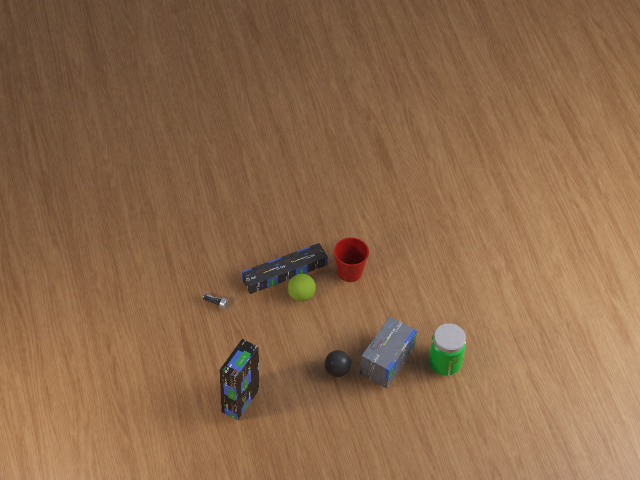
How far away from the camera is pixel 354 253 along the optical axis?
336.6cm

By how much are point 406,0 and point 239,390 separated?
4.243ft

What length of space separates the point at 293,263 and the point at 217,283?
17.3cm

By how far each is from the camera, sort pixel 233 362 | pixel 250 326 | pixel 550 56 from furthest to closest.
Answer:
pixel 550 56, pixel 250 326, pixel 233 362

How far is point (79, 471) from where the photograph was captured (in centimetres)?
306.4

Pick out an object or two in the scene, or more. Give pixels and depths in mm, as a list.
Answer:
- ball (337, 363): 3172 mm
- cup (351, 258): 3378 mm

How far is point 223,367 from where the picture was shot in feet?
9.913

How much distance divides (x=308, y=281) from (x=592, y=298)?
63.0cm

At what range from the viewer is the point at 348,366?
3.183 metres

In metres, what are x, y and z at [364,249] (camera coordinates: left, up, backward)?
(-0.098, -0.021, -3.334)

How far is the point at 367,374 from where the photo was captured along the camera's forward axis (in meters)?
3.201

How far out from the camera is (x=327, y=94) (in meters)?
3.692

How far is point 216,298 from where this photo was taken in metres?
3.303

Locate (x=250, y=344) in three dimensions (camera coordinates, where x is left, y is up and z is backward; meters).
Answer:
(0.140, -0.210, -3.056)

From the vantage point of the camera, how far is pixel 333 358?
10.423 feet

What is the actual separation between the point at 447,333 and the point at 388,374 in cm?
15.0

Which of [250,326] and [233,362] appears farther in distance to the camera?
[250,326]

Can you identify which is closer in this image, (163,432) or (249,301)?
(163,432)
